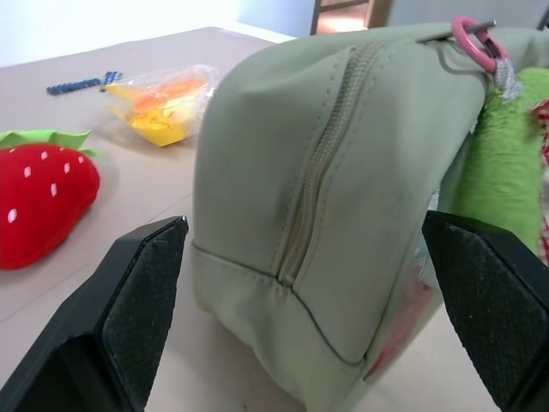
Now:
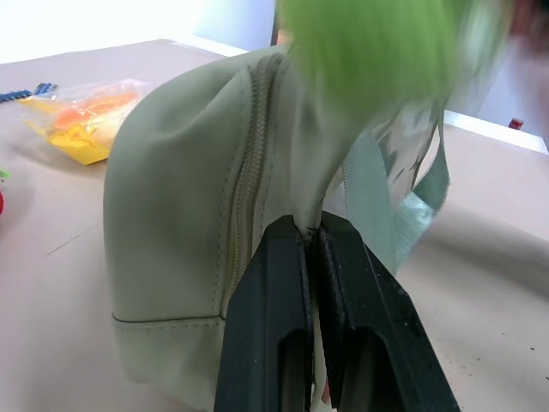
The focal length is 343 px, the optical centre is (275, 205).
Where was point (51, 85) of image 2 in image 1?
[116, 73]
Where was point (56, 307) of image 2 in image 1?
hidden
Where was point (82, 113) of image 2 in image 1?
[159, 98]
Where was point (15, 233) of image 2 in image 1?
[109, 207]
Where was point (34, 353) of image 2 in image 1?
hidden
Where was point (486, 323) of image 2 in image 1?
out of view
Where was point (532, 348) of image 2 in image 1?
out of view
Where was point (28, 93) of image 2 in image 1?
[98, 81]
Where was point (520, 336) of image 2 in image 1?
out of view
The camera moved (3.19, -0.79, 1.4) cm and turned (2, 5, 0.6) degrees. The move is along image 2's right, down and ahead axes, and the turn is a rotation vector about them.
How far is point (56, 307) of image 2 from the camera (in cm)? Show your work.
Match in image 1: hidden, so can't triangulate
Depth ≈ 19.5 cm
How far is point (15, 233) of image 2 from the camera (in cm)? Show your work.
Match in image 1: (109, 207)
Lens distortion: too large to triangulate
Depth ≈ 23.5 cm
